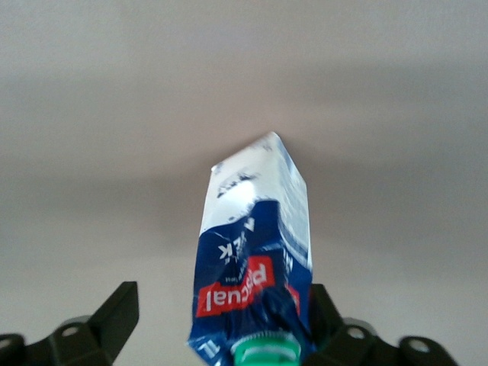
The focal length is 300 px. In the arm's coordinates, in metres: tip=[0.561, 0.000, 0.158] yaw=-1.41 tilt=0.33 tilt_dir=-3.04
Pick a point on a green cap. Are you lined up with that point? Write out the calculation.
Green cap: at (261, 351)
Where the gripper would land: (226, 291)
Error right in the picture ~ 0.018 m
Error up in the picture ~ 0.001 m
Picture right, in the arm's axes = (cos(yaw), sin(yaw)) = (cos(-1.41), sin(-1.41)) = (0.160, -0.987)
Picture up, in the arm's axes = (-sin(yaw), cos(yaw)) = (0.987, 0.160)
Move = error right * picture right + error up * picture up = 0.018 * (0.160, -0.987) + 0.001 * (0.987, 0.160) = (0.004, -0.018) m
Target = tip + move = (0.561, 0.000) + (0.004, -0.018) = (0.565, -0.018) m
Length of the move = sqrt(0.004**2 + (-0.018)**2) = 0.018 m
Lined up (within 0.02 m)? 0.018 < 0.02, so yes
